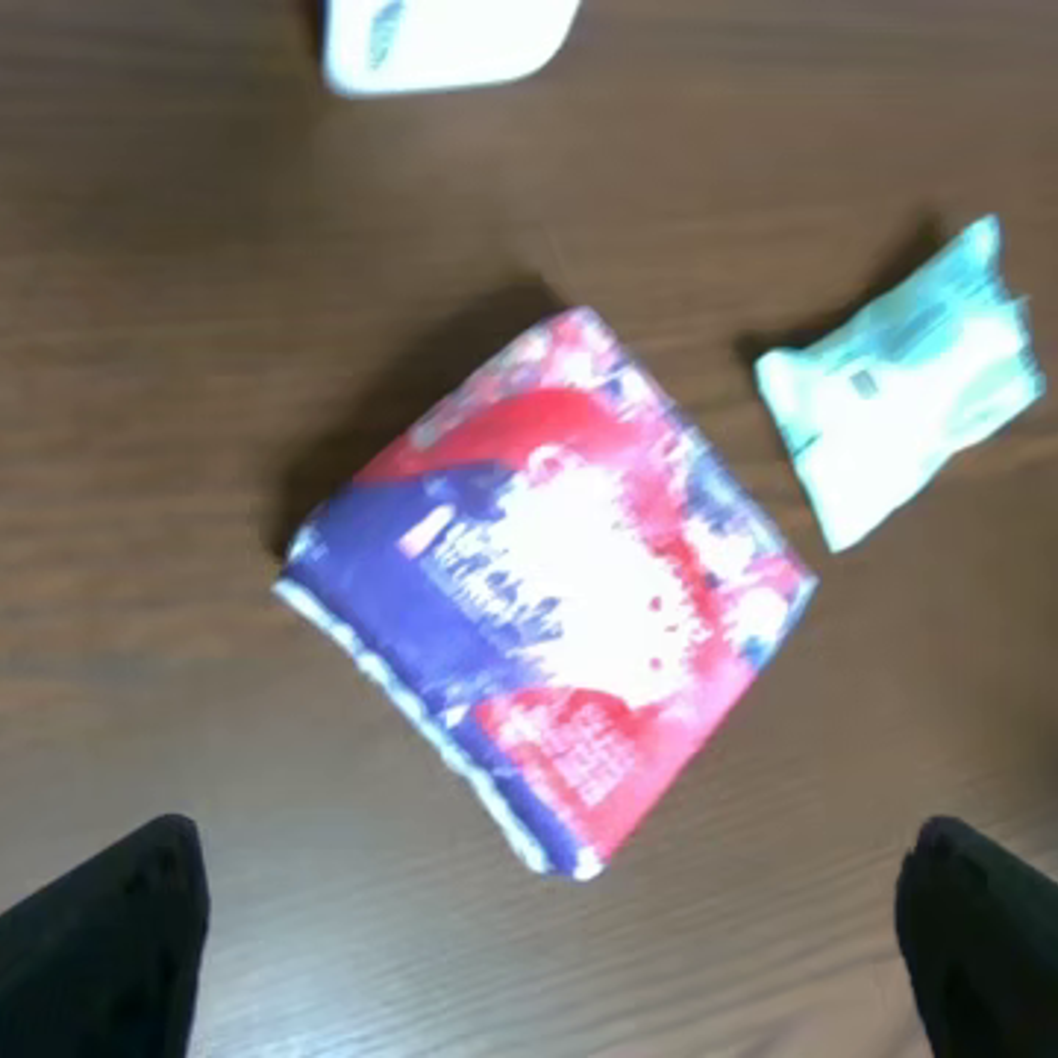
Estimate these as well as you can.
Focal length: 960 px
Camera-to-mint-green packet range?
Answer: approximately 35.5 cm
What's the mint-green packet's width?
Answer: approximately 6.7 cm
